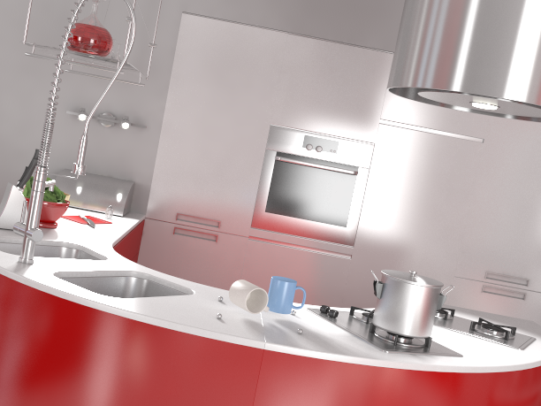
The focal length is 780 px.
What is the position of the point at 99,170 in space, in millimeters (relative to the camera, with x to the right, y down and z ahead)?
(-969, -185, 4399)

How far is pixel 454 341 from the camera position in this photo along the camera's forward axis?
2.58 meters

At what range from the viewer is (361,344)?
227 cm

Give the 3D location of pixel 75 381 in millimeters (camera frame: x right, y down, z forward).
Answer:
(-547, 502, 2169)

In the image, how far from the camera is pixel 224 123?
4.41 m

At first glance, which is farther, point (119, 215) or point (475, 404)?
point (119, 215)

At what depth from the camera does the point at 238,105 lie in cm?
441

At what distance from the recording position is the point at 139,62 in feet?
14.3

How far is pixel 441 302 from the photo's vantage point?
7.82 ft

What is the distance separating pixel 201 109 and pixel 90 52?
1114 millimetres

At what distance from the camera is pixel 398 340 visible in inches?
93.1

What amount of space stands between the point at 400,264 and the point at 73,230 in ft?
6.55

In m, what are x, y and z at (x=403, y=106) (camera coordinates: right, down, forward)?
(0.74, -0.54, 4.45)

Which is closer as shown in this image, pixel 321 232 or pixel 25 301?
pixel 25 301

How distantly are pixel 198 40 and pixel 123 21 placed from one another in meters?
0.43

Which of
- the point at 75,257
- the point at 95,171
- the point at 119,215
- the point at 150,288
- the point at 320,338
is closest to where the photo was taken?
the point at 320,338

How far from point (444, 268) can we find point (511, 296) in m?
0.42

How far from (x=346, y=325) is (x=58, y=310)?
0.89m

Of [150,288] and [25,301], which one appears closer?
[25,301]

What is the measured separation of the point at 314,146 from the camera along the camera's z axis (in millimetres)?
4447

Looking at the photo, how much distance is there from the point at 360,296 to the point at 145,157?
4.80 feet

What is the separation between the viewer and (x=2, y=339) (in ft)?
7.58

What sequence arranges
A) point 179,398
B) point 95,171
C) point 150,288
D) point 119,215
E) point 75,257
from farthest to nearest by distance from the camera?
point 95,171 > point 119,215 > point 75,257 > point 150,288 > point 179,398
